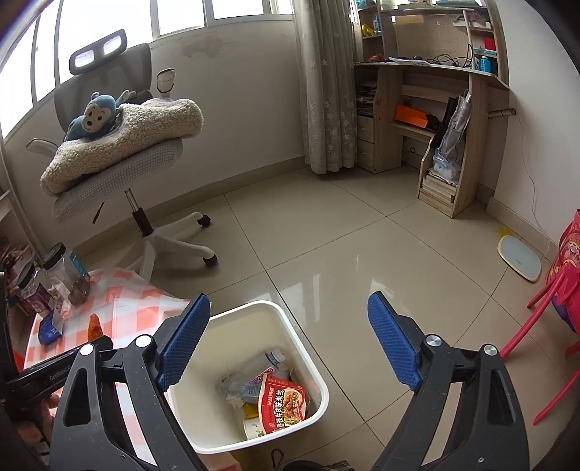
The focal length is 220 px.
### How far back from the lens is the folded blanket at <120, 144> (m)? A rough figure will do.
0.41 m

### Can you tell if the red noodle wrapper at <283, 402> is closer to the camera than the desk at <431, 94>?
yes

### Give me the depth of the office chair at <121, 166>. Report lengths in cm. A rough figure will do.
44 cm

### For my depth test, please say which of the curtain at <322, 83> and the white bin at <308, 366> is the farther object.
the curtain

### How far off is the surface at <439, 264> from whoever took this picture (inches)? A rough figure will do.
28 in

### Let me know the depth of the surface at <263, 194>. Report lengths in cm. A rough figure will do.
127 cm

